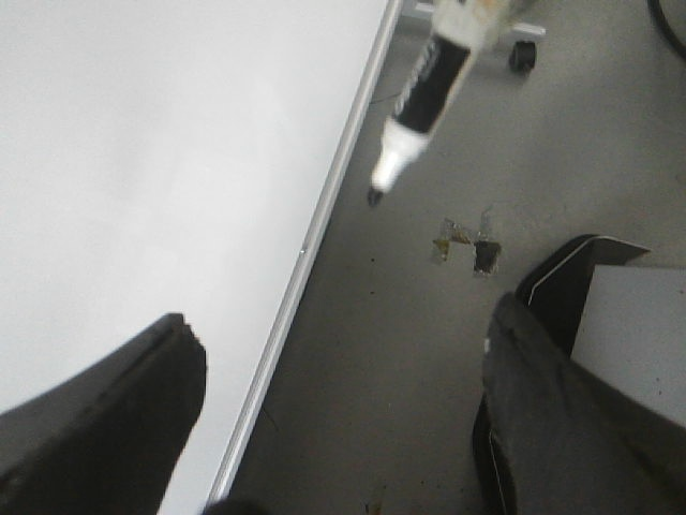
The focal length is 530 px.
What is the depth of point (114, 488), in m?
0.077
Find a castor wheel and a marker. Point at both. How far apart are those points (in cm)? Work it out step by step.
Castor wheel: at (522, 54), depth: about 103.9 cm
Marker: at (429, 85), depth: about 15.6 cm
Offset in the image plane: about 44.8 cm
Depth offset = 103.9 - 15.6 = 88.3 cm
Total distance = sqrt(offset in the image plane^2 + depth offset^2) = sqrt(44.8^2 + 88.3^2) = 99.0 cm
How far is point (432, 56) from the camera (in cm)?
15.3
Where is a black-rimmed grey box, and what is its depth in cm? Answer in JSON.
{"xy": [622, 311], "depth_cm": 69.5}
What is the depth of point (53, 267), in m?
0.297
